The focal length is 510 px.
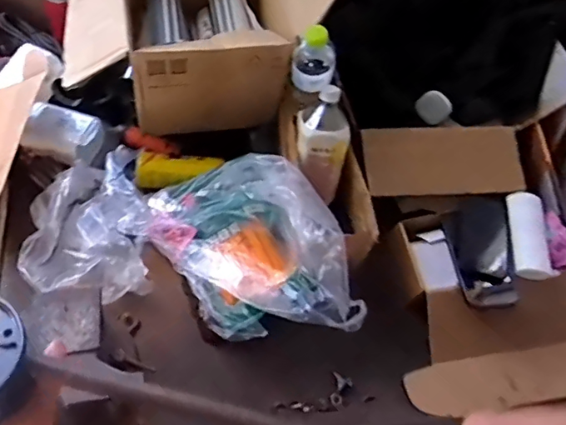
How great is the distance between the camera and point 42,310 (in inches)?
26.21

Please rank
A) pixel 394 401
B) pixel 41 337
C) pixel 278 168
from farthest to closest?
1. pixel 394 401
2. pixel 278 168
3. pixel 41 337

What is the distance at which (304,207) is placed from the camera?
750 millimetres

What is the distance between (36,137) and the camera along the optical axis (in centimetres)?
90.8

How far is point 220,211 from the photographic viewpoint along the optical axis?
0.847 metres

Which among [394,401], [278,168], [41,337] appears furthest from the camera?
[394,401]

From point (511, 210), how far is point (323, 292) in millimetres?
392

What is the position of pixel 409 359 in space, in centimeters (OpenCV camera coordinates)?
(19.3, 22.7, 86.3)

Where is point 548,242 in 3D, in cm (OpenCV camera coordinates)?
(42.3, 4.3, 89.5)

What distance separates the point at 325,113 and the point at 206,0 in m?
0.397

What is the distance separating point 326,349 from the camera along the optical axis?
2.788 feet

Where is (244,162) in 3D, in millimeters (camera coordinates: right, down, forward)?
(-63, -78, 778)

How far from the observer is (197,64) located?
77.4 cm

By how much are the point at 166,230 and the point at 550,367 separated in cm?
65.2

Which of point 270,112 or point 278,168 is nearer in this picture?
point 278,168

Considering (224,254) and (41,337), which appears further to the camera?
(224,254)

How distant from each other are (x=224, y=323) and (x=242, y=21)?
542 millimetres

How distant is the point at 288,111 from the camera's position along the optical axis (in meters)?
0.904

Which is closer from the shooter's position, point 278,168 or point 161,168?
point 278,168

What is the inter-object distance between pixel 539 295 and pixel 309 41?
0.544m

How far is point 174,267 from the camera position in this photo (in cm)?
85.3

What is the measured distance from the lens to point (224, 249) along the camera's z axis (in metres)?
0.840

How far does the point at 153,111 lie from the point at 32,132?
267 millimetres
